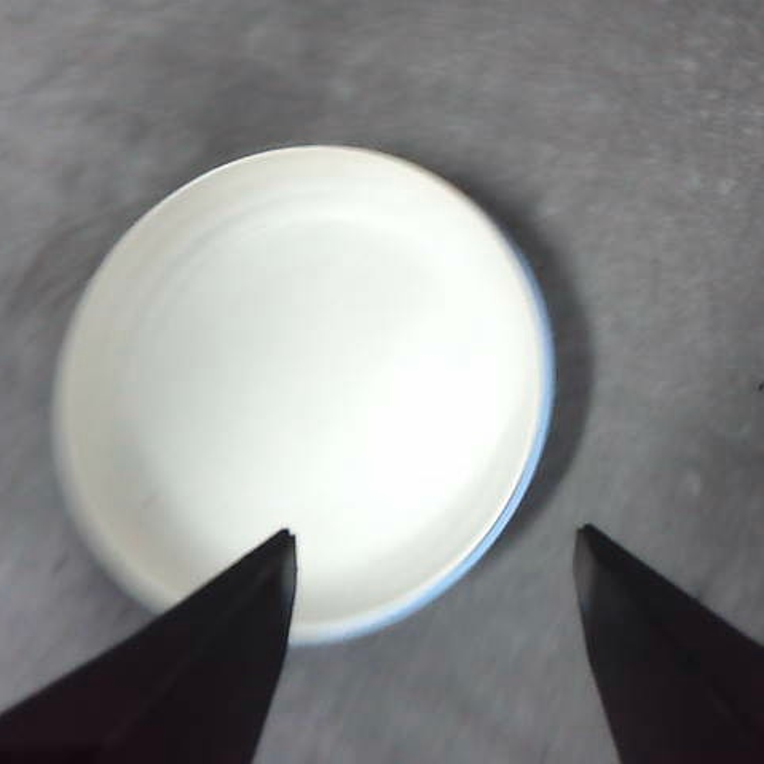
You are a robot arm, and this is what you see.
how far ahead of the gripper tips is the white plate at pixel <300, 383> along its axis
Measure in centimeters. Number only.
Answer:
18.5
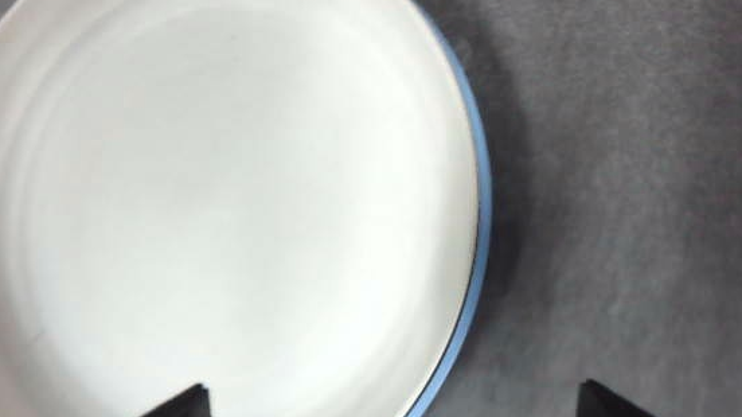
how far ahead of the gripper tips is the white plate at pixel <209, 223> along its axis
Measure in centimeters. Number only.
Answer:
11.7
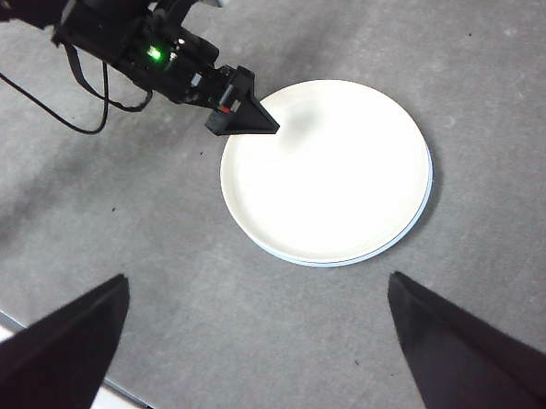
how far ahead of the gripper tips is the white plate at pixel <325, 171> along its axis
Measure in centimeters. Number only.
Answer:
30.7
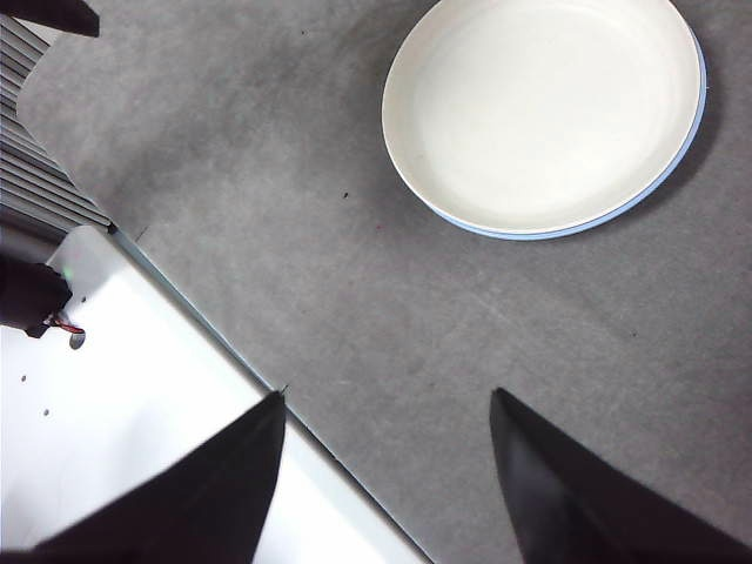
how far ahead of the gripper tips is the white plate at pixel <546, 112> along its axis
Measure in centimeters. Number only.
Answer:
28.2
